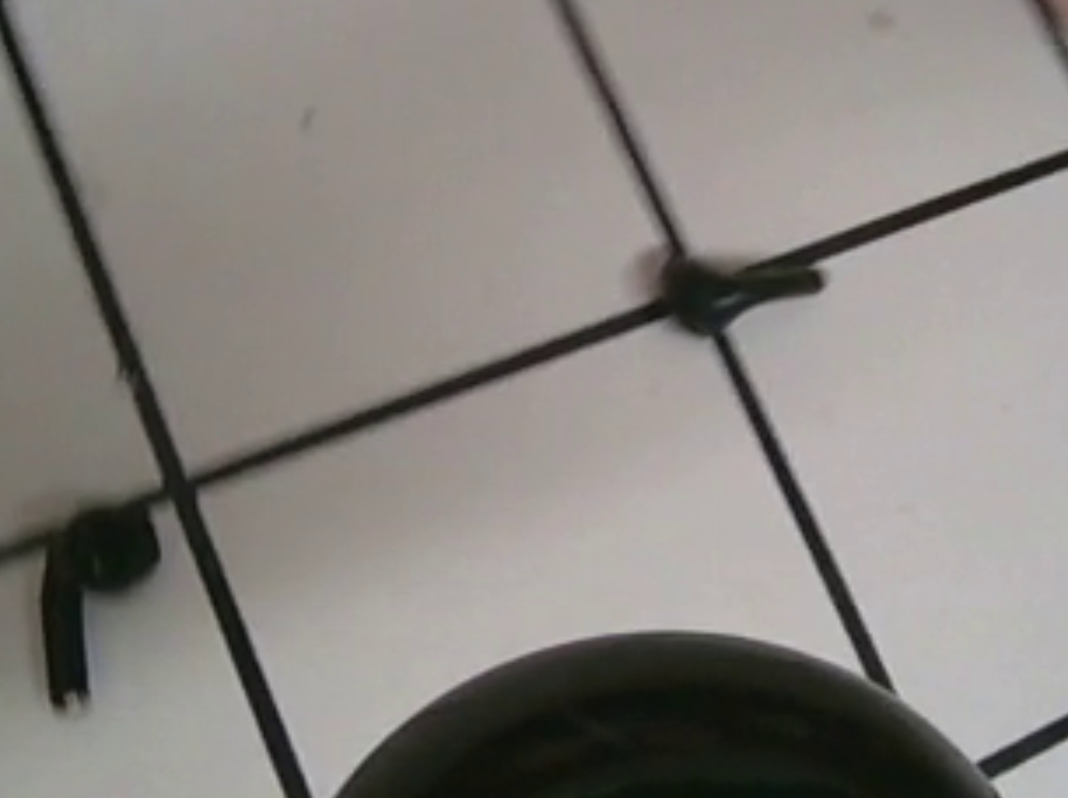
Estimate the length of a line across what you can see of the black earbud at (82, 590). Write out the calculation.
Physical size ≈ 2.8 cm
Endpoints: (46, 659), (129, 501)
Apparent size = √((129 - 46)² + (659 - 501)²) = 178 px
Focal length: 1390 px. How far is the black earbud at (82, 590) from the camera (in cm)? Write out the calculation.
Depth = focal length · physical size / apparent size = 1390 · 2.8 / 178 = 21.9 cm
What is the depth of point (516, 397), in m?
0.248
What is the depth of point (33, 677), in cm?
21.9
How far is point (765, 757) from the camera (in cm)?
7.4
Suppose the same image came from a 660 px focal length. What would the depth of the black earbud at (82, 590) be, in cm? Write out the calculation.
Depth = focal length · physical size / apparent size = 660 · 2.8 / 178 = 10.4 cm
